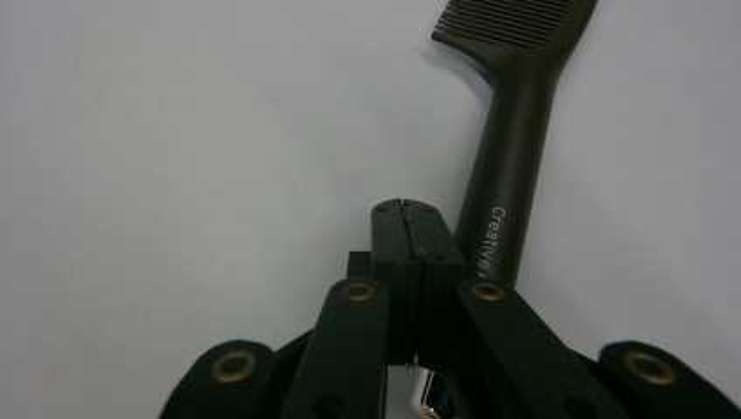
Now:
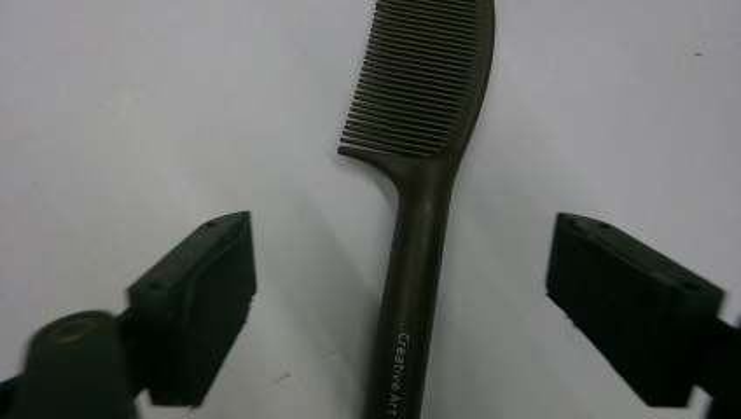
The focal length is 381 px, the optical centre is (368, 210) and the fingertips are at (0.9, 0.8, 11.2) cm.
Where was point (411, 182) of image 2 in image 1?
[509, 72]
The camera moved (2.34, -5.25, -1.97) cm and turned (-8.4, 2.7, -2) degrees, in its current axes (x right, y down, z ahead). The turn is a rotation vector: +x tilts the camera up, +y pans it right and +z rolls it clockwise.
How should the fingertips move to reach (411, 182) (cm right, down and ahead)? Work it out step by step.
Same point in image 1: (509, 72)
Lens distortion: small
Corrected for the turn = (509, 72) rotated by (8.4, -2.7, 2) degrees = (503, 13)
Parallax in y = 13 − 182 = -169 px
Pixels from centre = 13 − 210 = -197 px
Depth = (focal length × move down − pixels from centre × move ahead) ÷ parallax = (381 × (-5.25) − (-197) × (-1.97)) ÷ (-169) = (-2000.25 − 388.09) ÷ (-169) = -2388.34 ÷ (-169) = 14.1 cm
Right of the camera = (x − centre x) × depth ÷ focal length = (411 − 368) × 14.1 ÷ 381 = 1.6 cm
Down from the camera = (y − centre y) × depth ÷ focal length = (182 − 210) × 14.1 ÷ 381 = -1.0 cm
From the fingertips = (right, down, depth) − fingertips = (1.6, -1.0, 14.1) − (0.9, 0.8, 11.2) = (0.7, -1.8, 2.9) cm
Would the fingertips close on that exact spot? no
